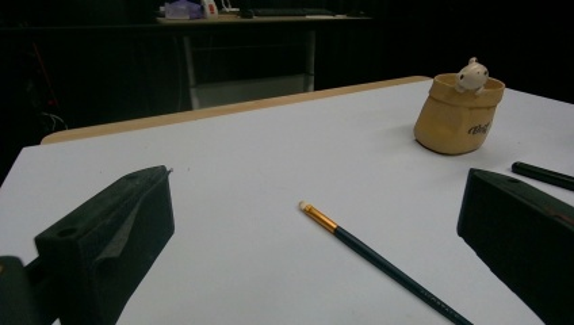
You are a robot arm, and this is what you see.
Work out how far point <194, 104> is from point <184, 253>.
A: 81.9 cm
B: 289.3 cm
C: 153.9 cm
C: 153.9 cm

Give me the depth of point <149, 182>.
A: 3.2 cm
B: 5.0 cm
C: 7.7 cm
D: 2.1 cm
C: 7.7 cm

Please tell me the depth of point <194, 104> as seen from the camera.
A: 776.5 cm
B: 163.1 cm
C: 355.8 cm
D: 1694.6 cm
B: 163.1 cm

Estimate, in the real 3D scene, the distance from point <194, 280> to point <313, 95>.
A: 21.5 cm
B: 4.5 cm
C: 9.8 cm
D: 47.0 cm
D: 47.0 cm

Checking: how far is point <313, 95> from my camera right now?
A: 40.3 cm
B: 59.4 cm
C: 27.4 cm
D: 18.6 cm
B: 59.4 cm

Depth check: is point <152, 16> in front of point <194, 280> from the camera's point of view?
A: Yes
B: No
B: No

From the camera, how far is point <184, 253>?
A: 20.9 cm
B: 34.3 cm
A: 20.9 cm

